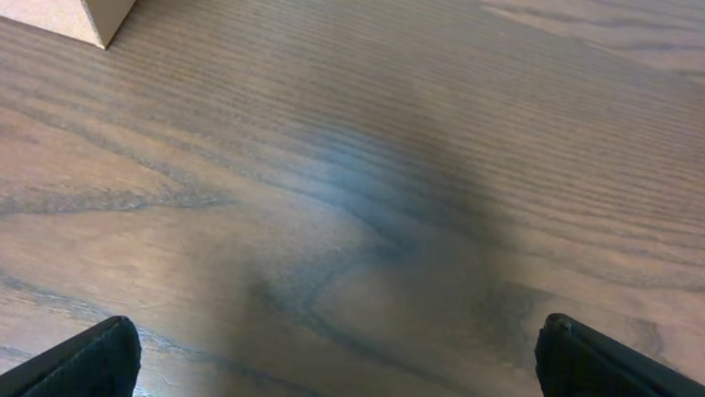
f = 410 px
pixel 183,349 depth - 15.5 centimetres
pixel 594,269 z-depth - 21.0 centimetres
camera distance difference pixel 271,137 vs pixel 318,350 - 3.3 centimetres
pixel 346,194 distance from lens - 19.6 centimetres
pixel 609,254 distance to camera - 21.6 centimetres
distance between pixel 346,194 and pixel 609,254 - 14.0 centimetres
